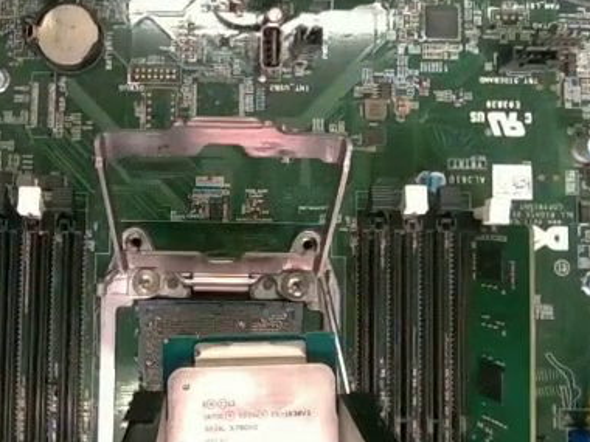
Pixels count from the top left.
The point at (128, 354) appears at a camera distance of 7.5 in.
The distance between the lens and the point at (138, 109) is 7.6 in.
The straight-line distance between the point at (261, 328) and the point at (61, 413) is 2.7 in.
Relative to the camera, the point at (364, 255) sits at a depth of 7.9 in.
